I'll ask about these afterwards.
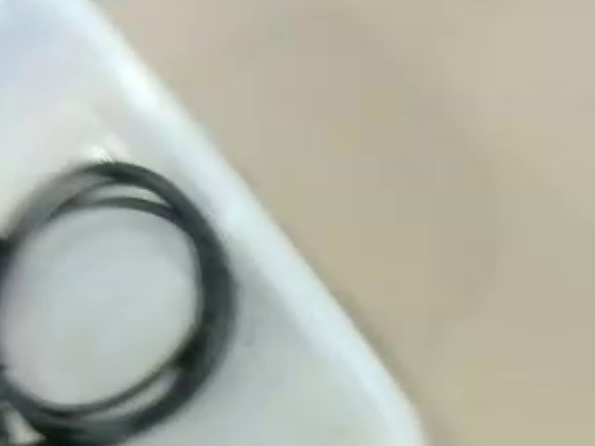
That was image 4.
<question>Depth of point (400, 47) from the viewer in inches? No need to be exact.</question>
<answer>17</answer>
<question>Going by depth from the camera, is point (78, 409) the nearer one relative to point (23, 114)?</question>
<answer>Yep.</answer>
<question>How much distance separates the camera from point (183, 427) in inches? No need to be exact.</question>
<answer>15</answer>
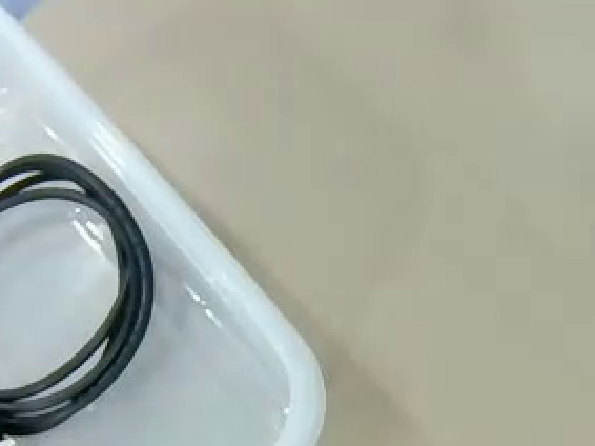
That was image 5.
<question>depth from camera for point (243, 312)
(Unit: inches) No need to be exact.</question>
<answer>12</answer>
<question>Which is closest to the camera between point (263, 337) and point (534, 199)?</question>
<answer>point (263, 337)</answer>
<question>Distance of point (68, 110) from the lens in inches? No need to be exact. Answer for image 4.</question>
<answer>18</answer>
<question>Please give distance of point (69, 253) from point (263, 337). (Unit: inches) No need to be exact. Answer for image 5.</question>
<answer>7</answer>
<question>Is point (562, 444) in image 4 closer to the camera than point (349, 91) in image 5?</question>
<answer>Yep.</answer>
